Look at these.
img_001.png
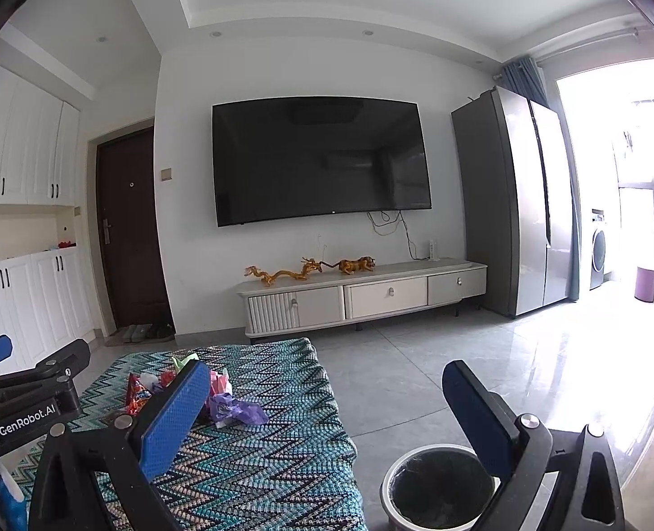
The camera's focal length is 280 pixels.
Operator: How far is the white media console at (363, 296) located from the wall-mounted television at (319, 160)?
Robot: approx. 0.96 m
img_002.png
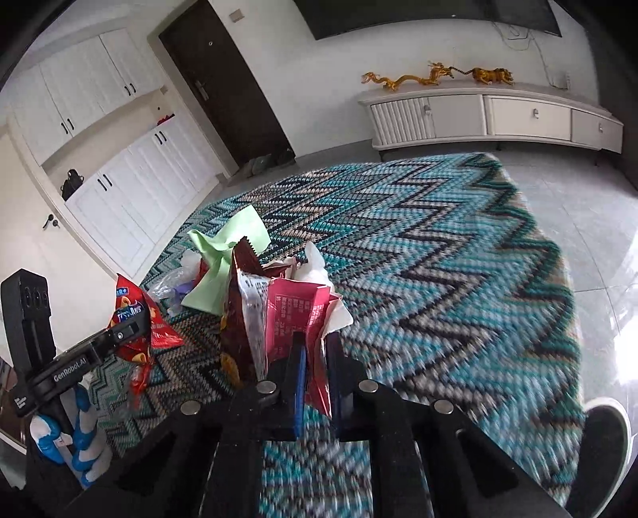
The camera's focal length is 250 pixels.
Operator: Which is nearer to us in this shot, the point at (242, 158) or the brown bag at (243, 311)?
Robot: the brown bag at (243, 311)
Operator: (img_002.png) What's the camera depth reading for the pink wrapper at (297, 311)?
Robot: approx. 0.12 m
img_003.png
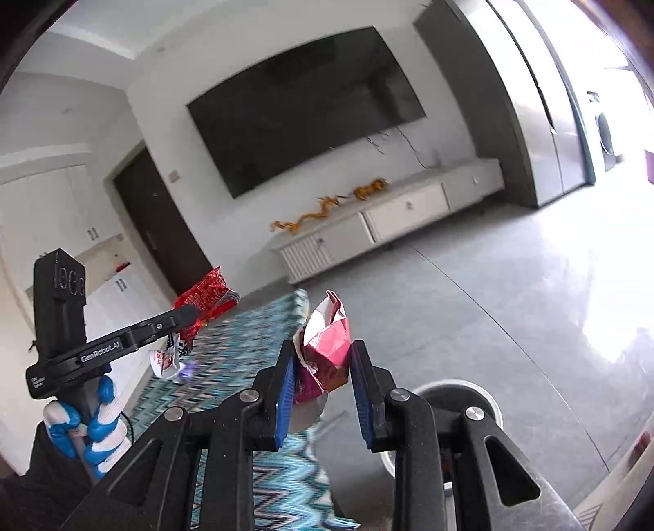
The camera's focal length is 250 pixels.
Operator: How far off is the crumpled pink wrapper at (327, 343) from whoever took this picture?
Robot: approx. 0.11 m
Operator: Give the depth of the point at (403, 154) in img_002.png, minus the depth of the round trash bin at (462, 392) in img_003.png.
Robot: 0.74 m
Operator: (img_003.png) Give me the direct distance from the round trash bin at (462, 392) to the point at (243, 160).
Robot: approx. 1.78 m
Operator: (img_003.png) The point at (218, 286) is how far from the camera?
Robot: approx. 0.20 m
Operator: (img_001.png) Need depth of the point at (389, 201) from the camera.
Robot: approx. 1.95 m
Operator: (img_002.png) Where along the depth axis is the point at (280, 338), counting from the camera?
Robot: approx. 0.12 m
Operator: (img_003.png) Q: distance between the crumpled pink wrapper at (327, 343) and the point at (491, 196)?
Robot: approx. 2.23 m
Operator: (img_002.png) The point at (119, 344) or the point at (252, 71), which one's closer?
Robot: the point at (119, 344)
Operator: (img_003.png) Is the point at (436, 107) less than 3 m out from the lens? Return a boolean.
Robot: true
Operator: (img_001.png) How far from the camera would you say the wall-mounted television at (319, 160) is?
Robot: approx. 1.81 m
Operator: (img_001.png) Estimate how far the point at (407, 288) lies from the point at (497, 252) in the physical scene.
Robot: approx. 0.81 m
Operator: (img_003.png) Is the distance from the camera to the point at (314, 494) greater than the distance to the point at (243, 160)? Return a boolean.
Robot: false
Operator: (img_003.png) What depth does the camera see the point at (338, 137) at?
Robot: approx. 1.53 m
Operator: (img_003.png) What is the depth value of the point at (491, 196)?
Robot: approx. 1.66 m
